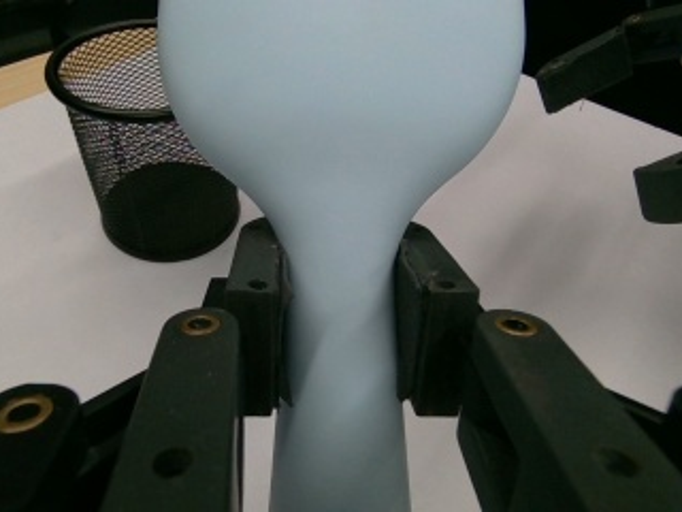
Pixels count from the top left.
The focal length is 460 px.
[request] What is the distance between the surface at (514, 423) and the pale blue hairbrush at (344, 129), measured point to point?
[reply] 5.5 centimetres
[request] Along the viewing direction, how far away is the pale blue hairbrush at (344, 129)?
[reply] 8.5 centimetres
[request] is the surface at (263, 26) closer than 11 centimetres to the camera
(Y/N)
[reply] Y
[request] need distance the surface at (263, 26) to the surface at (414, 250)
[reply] 5.2 centimetres
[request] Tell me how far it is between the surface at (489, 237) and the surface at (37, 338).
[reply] 26.9 centimetres
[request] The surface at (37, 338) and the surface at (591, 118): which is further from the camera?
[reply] the surface at (591, 118)
